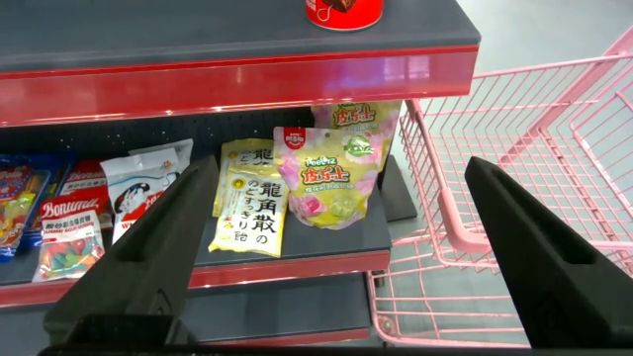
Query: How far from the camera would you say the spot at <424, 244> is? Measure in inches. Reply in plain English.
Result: The camera sees the spot at <424, 244> at a depth of 44.6 inches.
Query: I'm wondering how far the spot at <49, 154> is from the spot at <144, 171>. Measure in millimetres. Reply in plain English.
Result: A straight line from the spot at <144, 171> to the spot at <49, 154> would be 239 millimetres long.
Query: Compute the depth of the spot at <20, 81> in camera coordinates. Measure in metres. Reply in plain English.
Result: The spot at <20, 81> sits 0.237 metres from the camera.
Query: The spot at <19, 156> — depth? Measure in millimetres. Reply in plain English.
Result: In camera coordinates, the spot at <19, 156> has a depth of 682 millimetres.
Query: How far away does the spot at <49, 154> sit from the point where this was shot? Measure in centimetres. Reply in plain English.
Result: In this image, the depth of the spot at <49, 154> is roughly 68.4 centimetres.
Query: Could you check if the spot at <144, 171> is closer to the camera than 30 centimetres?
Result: No
